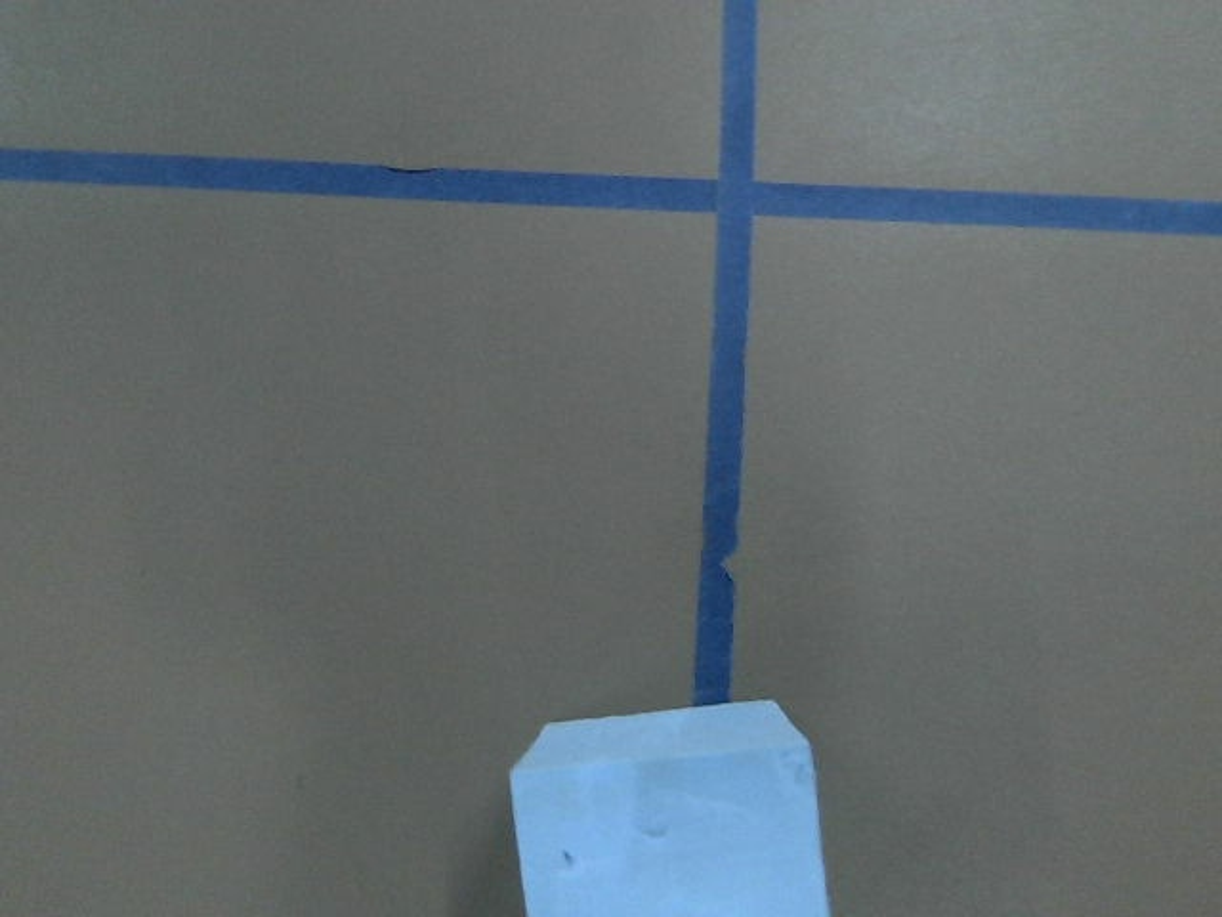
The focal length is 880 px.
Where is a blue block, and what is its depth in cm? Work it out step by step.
Position in the image: (673, 812)
Endpoints: (518, 837), (816, 805)
Span in the image = sqrt((816 - 518)^2 + (837 - 805)^2) = 300 px
True span: about 5.7 cm
Depth = focal length * true span / span in the image = 880 * 5.7 / 300 = 16.7 cm
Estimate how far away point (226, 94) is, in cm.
25.8
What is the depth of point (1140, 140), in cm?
24.7
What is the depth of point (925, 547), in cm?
23.5
